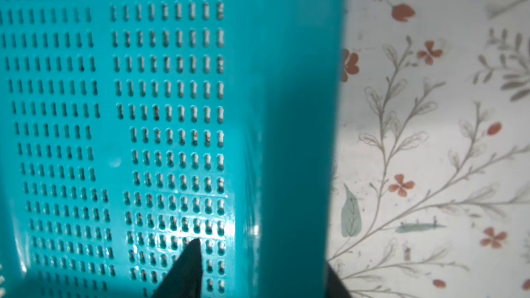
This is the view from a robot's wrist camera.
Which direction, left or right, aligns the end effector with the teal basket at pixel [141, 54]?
left
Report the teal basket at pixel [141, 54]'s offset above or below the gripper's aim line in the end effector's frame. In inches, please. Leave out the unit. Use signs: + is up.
2.3
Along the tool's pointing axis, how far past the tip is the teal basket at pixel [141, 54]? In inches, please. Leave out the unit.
3.5
